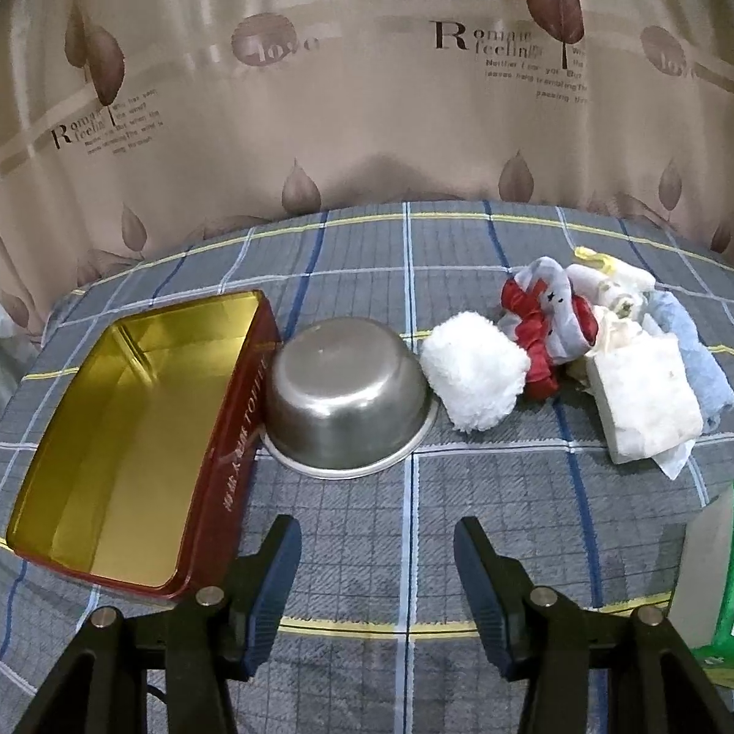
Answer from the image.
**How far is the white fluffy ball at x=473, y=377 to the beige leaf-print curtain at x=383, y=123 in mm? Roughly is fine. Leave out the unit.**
361

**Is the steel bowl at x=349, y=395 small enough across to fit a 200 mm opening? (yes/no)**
Yes.

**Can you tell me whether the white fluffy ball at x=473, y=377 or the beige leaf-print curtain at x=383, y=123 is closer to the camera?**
white fluffy ball

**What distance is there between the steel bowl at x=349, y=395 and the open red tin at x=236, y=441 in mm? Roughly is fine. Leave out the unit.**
74

